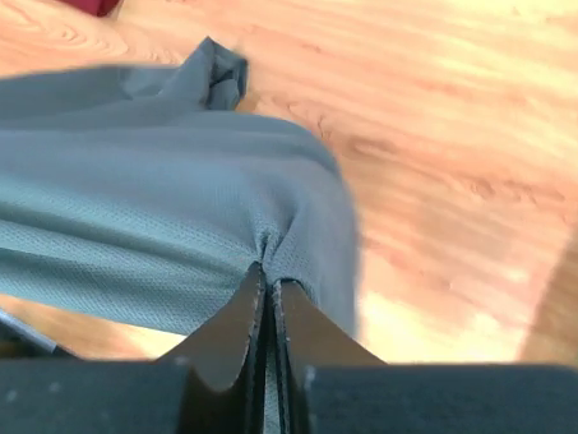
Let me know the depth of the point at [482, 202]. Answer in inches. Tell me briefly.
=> Along the camera's viewing axis, the point at [482, 202] is 19.0 inches out.
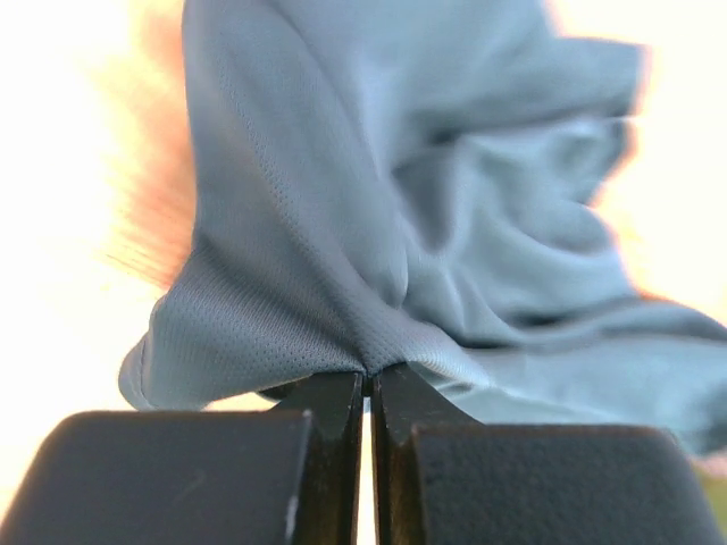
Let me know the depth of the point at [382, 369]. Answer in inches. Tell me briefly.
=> Along the camera's viewing axis, the point at [382, 369] is 4.1 inches out.
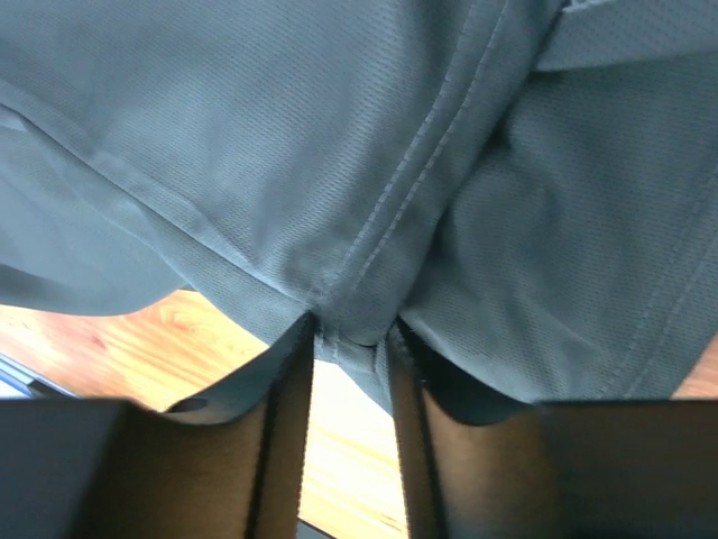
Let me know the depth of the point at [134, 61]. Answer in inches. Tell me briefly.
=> Along the camera's viewing axis, the point at [134, 61] is 5.6 inches out.
